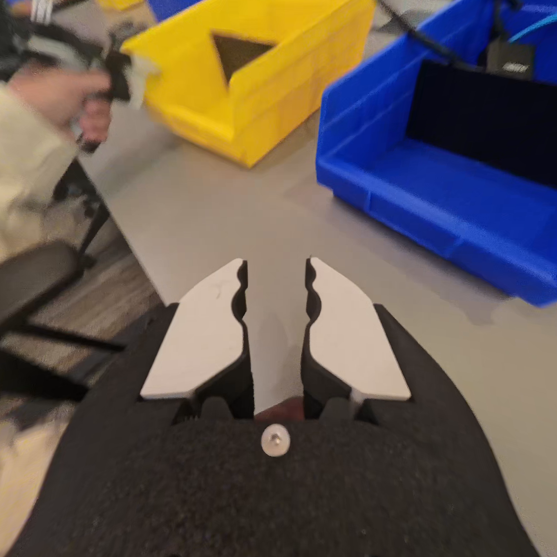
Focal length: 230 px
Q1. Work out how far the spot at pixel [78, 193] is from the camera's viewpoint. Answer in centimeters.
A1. 142.8 centimeters.

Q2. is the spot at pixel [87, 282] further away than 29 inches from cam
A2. Yep.

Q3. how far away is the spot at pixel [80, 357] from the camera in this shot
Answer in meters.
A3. 0.979 meters.

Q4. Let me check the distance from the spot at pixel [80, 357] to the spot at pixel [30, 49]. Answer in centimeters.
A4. 109.4 centimeters.

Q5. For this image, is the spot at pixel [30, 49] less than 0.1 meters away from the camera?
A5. Nope.

